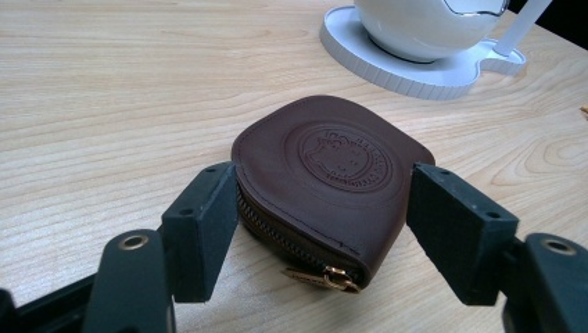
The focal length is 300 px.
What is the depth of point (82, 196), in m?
0.139
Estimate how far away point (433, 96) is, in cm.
26.8
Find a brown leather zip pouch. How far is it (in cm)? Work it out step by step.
Pixel: (325, 158)
Opposite edges: (236, 139), (398, 232)
Apparent size = sqrt((398 - 236)**2 + (232 - 139)**2) = 187 px
Actual size ~ 8.4 cm
Distance = focal length * actual size / apparent size = 300 * 8.4 / 187 = 13.5 cm
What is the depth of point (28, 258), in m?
0.117
